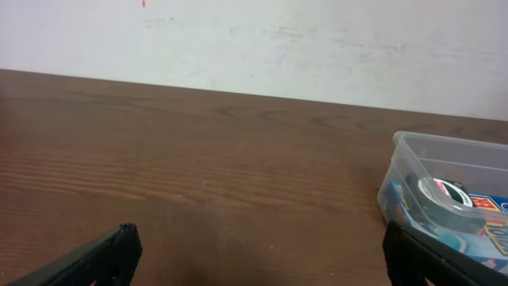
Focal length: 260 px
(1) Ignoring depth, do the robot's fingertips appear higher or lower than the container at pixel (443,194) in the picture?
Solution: lower
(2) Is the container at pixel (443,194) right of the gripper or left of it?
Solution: right
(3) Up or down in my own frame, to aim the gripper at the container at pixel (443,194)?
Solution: down
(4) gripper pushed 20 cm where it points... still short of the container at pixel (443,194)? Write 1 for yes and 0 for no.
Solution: 0
